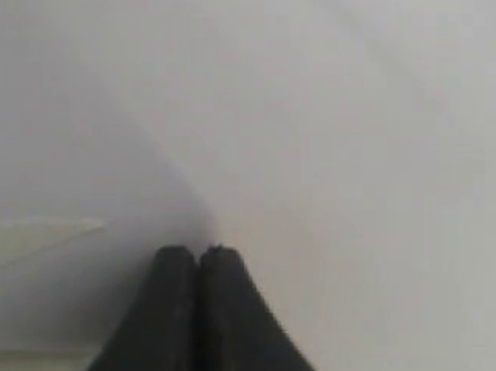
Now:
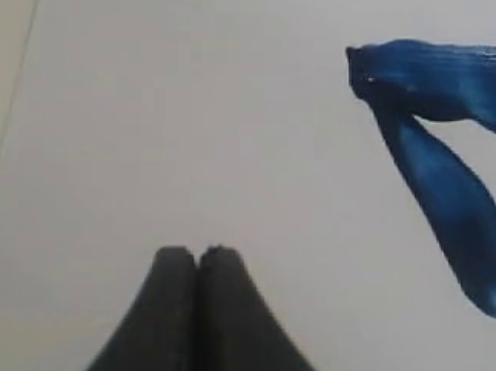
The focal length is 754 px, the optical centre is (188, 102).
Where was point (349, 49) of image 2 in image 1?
out of view
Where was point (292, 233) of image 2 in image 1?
[369, 100]
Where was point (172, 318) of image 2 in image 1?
on the gripper
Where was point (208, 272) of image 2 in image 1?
on the gripper
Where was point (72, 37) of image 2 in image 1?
out of view
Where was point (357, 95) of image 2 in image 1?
out of view
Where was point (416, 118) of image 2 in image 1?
out of view
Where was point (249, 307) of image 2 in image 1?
on the gripper
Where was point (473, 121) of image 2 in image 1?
out of view
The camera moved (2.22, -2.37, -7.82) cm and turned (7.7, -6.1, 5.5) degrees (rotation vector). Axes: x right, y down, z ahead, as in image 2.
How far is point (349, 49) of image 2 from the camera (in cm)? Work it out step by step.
Match in image 1: out of view, so can't triangulate
Depth ≈ 24.1 cm
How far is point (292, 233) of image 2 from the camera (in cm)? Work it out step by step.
Match in image 1: (369, 100)
Lens distortion: small
Corrected for the turn = (369, 100) rotated by (-7.7, 6.1, -5.5) degrees = (462, 181)
Shift in x = 462 - 292 = 170 px
Pixels from centre = 462 - 188 = 274 px
Depth = (focal length * move right - pixels from centre * move ahead) / shift = (754 * 2.22 - 274 * (-7.82)) / 170 = (1673.88 - (-2142.68)) / 170 = 3816.56 / 170 = 22.5 cm
